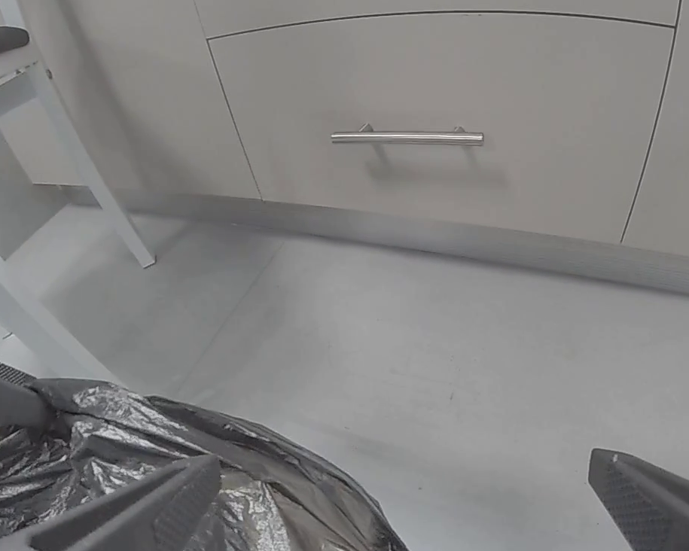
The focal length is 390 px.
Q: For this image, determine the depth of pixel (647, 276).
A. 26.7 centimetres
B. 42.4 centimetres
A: B
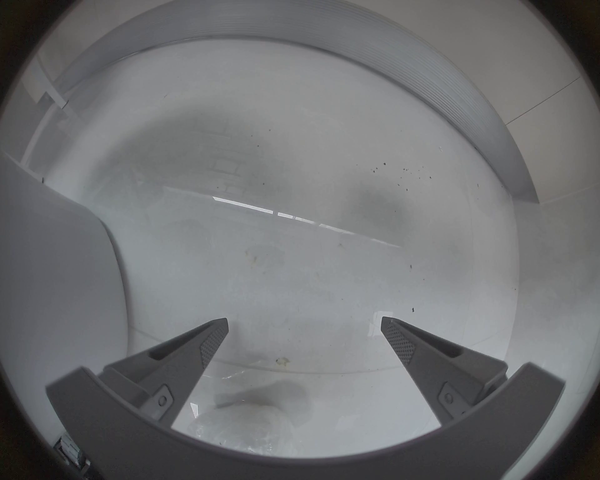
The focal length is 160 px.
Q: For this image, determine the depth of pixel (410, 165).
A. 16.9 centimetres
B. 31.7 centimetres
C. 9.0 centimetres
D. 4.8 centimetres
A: A
